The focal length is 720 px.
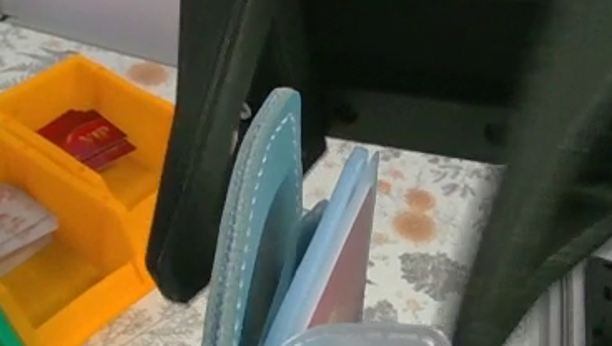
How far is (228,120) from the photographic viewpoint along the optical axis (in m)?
0.141

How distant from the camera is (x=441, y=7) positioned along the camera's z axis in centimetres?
16.3

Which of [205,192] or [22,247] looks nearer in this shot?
[205,192]

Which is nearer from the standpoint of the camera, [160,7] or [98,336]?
[98,336]

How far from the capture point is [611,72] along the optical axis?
11.7cm

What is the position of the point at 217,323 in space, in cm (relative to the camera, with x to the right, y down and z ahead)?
(-1.0, 1.7, 7.9)

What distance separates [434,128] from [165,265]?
80 millimetres

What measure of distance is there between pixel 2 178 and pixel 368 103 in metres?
0.475

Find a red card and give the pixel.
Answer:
(343, 276)

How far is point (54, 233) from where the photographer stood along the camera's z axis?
560 mm

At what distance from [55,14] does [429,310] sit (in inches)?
23.57

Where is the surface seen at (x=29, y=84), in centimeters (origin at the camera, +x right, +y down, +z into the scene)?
(-24.6, -7.9, 62.8)

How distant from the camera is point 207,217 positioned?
0.458 ft

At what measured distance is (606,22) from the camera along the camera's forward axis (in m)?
0.119

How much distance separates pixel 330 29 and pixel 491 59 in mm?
38

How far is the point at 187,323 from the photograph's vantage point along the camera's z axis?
0.550 m

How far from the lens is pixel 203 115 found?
0.453 feet

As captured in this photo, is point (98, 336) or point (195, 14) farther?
point (98, 336)
